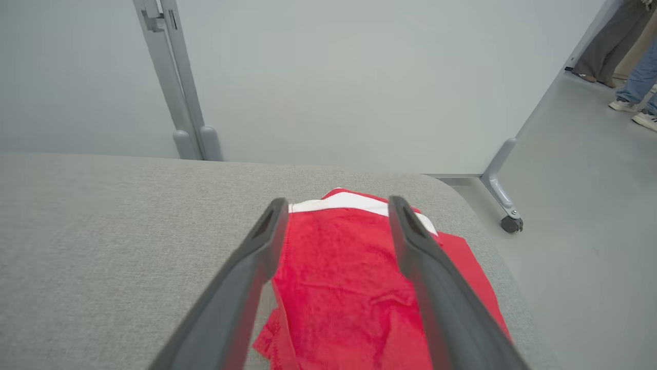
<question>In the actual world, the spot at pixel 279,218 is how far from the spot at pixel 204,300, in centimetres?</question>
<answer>Somewhere around 3.9 centimetres.</answer>
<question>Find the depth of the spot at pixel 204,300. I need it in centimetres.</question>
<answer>I'd estimate 6.3 centimetres.</answer>
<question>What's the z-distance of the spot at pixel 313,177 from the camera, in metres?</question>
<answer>0.335 metres.</answer>
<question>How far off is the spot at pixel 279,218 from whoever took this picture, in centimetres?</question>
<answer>Maybe 9.5 centimetres.</answer>
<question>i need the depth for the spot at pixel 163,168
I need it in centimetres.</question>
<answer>Around 31.8 centimetres.</answer>
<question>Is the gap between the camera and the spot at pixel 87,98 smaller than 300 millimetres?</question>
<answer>No</answer>
